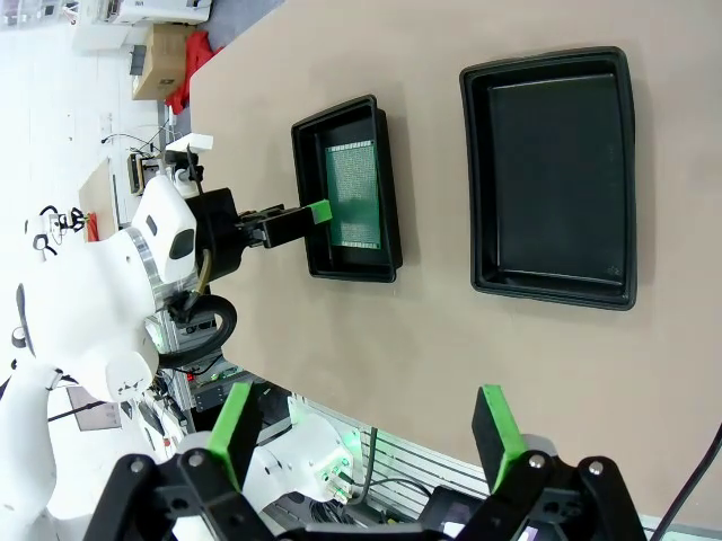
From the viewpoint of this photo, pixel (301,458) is 73.9 centimeters away.
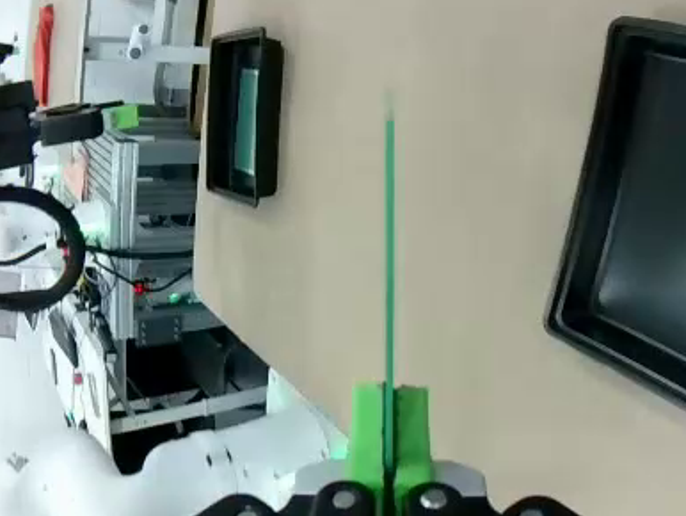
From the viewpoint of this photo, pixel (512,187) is 42.2 centimeters away.
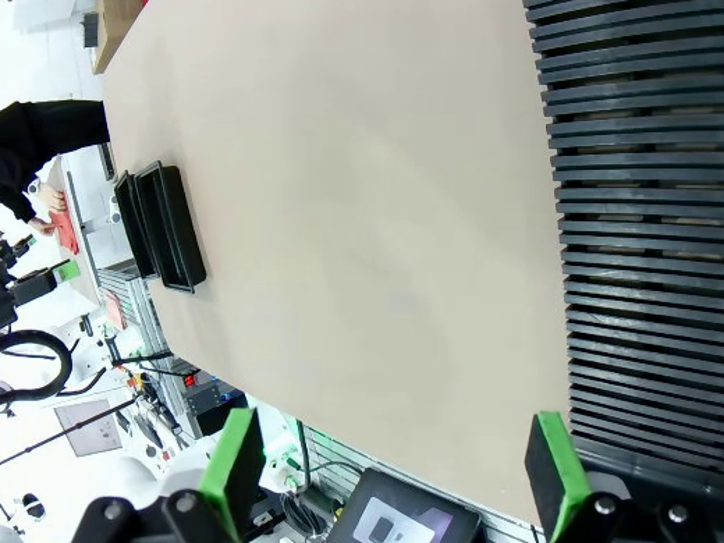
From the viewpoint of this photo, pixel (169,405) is 191.1 centimeters away.
